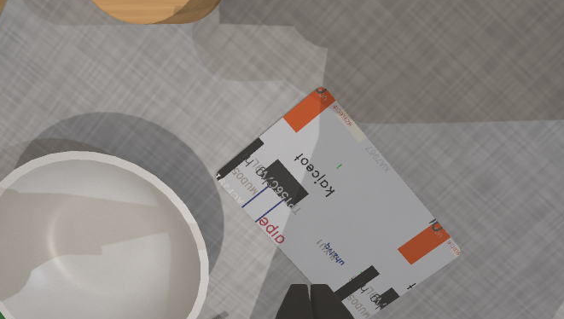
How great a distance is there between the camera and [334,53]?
16.5 centimetres

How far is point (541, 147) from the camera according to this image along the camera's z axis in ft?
0.565

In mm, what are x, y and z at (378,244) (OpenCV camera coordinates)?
(37, 33, 184)

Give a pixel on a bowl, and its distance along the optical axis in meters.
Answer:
[92, 255], 0.187 meters

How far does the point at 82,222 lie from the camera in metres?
0.183

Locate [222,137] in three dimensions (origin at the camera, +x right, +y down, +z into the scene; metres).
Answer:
(-0.023, -0.008, 0.175)

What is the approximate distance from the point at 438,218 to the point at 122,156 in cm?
12.4

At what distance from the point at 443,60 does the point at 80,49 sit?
13.0 centimetres

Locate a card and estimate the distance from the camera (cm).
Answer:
[337, 206], 18.1 cm

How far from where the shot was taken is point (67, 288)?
0.622 ft

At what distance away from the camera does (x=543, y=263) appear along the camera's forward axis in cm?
18.5

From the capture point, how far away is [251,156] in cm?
17.6

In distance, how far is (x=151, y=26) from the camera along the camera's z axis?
0.165 metres

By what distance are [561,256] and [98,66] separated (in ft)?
0.622

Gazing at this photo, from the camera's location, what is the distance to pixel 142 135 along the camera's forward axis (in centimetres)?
17.6
